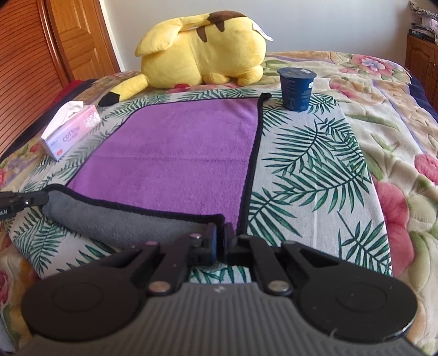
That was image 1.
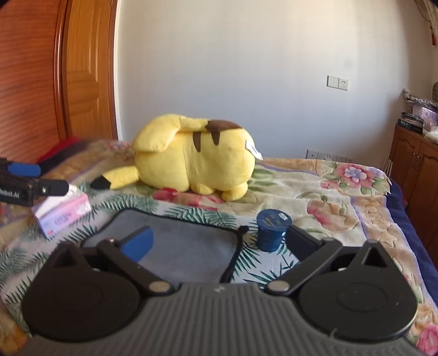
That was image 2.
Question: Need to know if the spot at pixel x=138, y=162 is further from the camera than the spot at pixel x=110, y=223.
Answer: yes

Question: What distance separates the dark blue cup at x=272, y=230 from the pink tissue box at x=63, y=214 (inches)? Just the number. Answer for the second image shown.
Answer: 17.8

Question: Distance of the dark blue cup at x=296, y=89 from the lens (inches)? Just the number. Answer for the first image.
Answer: 11.1

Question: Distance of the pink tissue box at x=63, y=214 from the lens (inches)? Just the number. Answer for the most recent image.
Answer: 14.1

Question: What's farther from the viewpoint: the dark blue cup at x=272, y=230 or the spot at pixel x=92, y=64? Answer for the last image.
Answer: spot at pixel x=92, y=64

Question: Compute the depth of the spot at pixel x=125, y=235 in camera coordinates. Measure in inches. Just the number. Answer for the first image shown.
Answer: 6.3

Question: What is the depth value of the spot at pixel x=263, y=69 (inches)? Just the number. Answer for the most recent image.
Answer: 49.1

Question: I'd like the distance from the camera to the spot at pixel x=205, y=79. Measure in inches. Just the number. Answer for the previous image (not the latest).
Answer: 19.9

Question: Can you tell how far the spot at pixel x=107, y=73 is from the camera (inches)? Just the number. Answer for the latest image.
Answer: 55.9

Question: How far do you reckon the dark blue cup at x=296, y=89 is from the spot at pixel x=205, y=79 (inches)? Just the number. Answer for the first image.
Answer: 12.0

